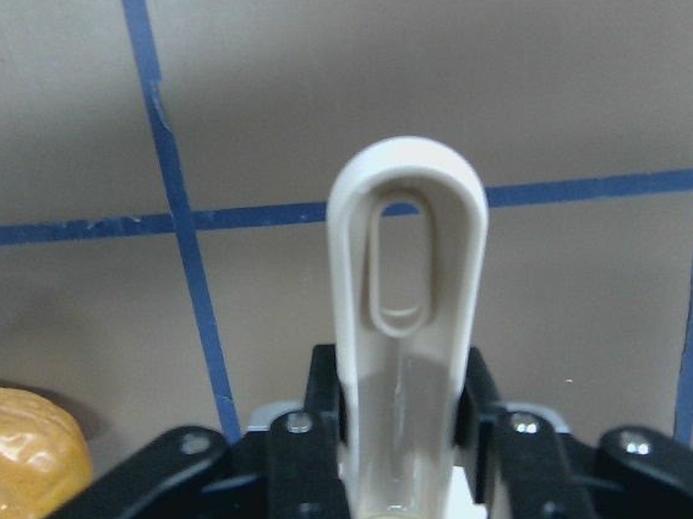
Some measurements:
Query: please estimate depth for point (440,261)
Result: around 5.2 in
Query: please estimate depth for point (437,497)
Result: around 6.1 in
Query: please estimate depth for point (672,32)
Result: around 9.0 in
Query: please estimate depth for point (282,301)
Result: around 11.1 in
